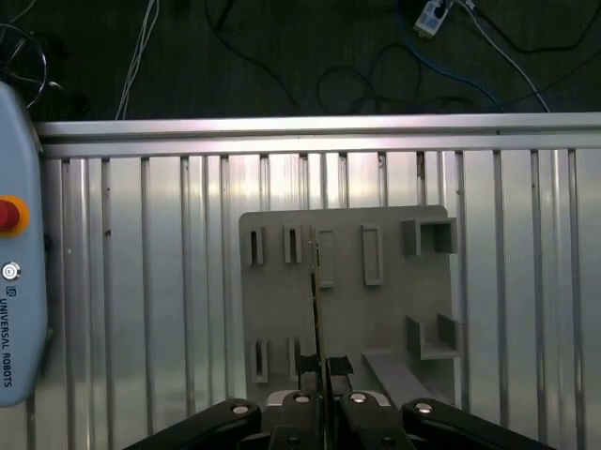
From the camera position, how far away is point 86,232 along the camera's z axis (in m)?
0.372

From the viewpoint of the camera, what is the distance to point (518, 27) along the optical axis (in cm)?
122.6

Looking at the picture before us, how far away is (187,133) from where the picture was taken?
0.373 meters

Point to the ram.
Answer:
(316, 300)

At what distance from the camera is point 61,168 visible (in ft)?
1.216

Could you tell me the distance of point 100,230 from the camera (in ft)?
1.219

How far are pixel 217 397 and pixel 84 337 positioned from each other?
146 mm

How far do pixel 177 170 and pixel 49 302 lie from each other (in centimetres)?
18.4

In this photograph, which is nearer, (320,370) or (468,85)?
(320,370)

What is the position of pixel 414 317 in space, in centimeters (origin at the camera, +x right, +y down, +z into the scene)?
(11.3, 8.7, 36.6)

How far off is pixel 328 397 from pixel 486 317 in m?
0.304

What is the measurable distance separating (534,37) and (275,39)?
0.867m

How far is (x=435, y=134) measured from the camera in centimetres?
38.2

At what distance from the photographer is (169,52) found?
3.954 feet

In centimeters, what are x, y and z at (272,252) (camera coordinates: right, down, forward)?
(-2.7, 2.3, 36.4)

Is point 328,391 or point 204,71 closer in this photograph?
point 328,391

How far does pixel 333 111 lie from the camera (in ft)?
3.946

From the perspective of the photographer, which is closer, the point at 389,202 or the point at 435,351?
the point at 435,351
